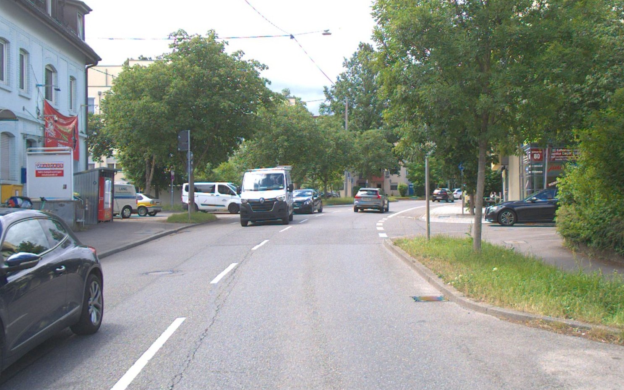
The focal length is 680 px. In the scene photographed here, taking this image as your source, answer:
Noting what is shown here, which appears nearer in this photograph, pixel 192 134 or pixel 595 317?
pixel 595 317

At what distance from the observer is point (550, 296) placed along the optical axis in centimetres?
826

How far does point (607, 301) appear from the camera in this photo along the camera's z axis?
7901mm

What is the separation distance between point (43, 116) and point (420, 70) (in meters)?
19.0

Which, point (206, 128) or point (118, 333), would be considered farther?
point (206, 128)

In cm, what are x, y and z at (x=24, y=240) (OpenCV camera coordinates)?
(-256, 39, 604)

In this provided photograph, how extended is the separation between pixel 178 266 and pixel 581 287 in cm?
813

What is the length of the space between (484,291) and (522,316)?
1.31 m

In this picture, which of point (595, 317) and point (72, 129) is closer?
point (595, 317)

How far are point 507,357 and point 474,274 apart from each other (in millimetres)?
3486

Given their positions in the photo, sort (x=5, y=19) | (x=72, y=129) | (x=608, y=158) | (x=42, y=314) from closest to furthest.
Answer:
(x=42, y=314) < (x=608, y=158) < (x=5, y=19) < (x=72, y=129)

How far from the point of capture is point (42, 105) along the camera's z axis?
86.2 feet

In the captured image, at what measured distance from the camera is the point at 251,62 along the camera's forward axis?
114ft

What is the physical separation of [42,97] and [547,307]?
23.1 metres

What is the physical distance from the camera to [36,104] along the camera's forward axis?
25.8 meters

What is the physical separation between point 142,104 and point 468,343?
26.7 m

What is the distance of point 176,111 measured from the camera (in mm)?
34363

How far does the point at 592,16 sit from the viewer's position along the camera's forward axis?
12.1m

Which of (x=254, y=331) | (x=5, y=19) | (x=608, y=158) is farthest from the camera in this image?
(x=5, y=19)

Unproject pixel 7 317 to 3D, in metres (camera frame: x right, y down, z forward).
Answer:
(-2.37, 0.91, 5.31)

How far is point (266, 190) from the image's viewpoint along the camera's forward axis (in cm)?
2883

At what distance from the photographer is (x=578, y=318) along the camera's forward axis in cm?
765

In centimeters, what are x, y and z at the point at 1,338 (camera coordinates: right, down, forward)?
(-244, 108, 535)
